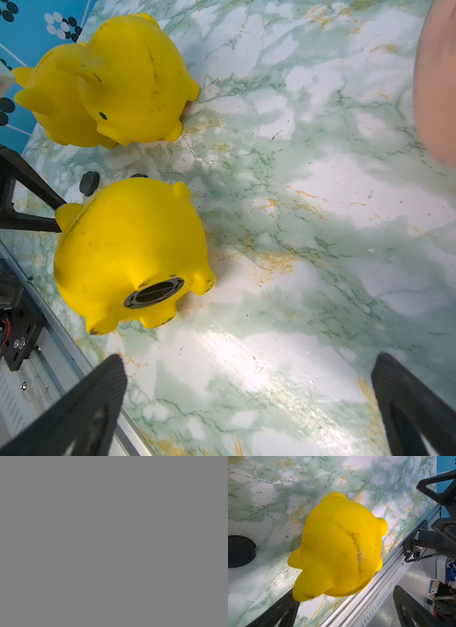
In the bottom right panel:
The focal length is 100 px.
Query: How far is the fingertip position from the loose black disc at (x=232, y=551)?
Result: Around 13.3 centimeters, I'd say.
